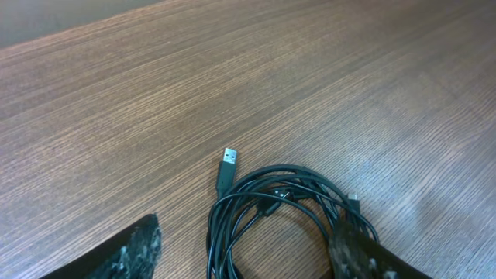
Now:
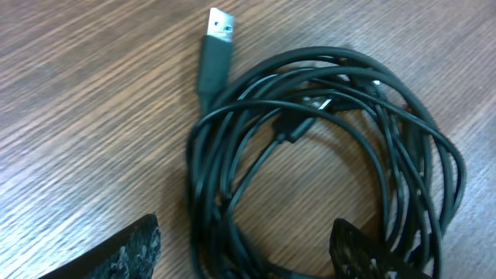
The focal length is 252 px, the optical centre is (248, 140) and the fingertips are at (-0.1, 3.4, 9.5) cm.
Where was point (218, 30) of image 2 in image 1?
[228, 158]
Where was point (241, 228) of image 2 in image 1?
[238, 268]
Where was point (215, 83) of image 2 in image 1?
[226, 184]
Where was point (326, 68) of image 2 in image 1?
[286, 175]
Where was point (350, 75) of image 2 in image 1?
[301, 179]
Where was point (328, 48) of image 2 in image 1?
[287, 165]
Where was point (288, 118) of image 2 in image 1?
[265, 203]
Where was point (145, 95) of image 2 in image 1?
[190, 191]
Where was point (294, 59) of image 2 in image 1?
[269, 170]
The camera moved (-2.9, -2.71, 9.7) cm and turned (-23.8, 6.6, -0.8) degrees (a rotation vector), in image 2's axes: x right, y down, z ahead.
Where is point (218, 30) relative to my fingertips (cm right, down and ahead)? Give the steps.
Same point in image 1: (228, 158)
Lens distortion: small
Corrected for the turn = (228, 158) rotated by (23.8, -6.6, 0.8) degrees = (196, 48)
Shift in x = 196 - 218 = -22 px
Pixels from centre = 196 - 248 = -52 px
Depth = (focal length · move right - pixels from centre · move ahead) / shift = (252 · (-2.9) - (-52) · 9.7) / (-22) = (-730.8 - (-504.4)) / (-22) = -226.4 / (-22) = 10.3 cm
Right of the camera = (x - centre x) · depth / focal length = (218 - 248) · 10.3 / 252 = -1.2 cm
Down from the camera = (y - centre y) · depth / focal length = (30 - 140) · 10.3 / 252 = -4.5 cm
Offset = (right, down, depth) - fingertips = (-1.2, -4.5, 10.3) - (-0.1, 3.4, 9.5) = (-1.1, -7.9, 0.8) cm
Is that point where the fingertips would close? no
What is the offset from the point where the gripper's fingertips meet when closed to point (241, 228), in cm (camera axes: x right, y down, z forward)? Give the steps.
Same point in image 1: (238, 268)
Lens distortion: small
Corrected for the turn = (238, 268) rotated by (23.8, -6.6, 0.8) degrees = (210, 154)
Shift in y = 154 - 228 = -74 px
Pixels from centre = 154 - 140 = 14 px
Depth = (focal length · move down - pixels from centre · move ahead) / shift = (252 · (-2.71) - 14 · 9.7) / (-74) = (-682.92 - 135.8) / (-74) = -818.72 / (-74) = 11.1 cm
Right of the camera = (x - centre x) · depth / focal length = (241 - 248) · 11.1 / 252 = -0.3 cm
Down from the camera = (y - centre y) · depth / focal length = (228 - 140) · 11.1 / 252 = 3.9 cm
Offset = (right, down, depth) - fingertips = (-0.3, 3.9, 11.1) - (-0.1, 3.4, 9.5) = (-0.2, 0.5, 1.6) cm
Is that point where the fingertips would close? maybe
